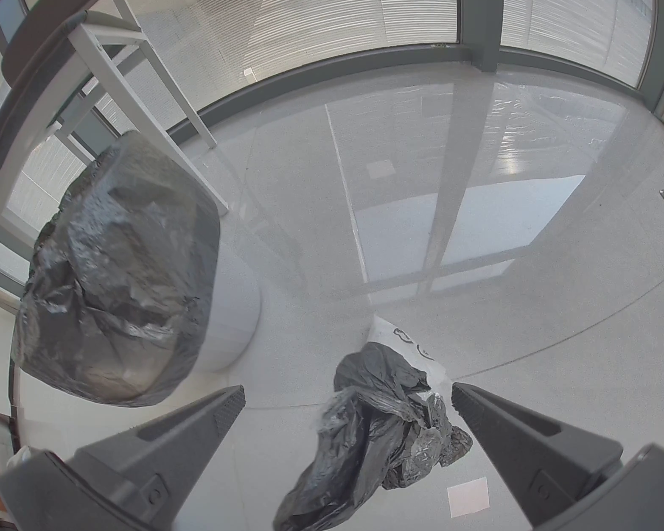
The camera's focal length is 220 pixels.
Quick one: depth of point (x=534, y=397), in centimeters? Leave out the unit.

16.4

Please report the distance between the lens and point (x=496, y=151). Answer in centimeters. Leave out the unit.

33.0

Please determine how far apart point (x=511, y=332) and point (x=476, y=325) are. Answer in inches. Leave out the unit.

1.8

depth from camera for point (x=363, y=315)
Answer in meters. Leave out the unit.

0.268

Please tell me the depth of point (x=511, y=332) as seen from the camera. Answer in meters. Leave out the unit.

0.206

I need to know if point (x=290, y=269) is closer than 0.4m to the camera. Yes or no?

Yes

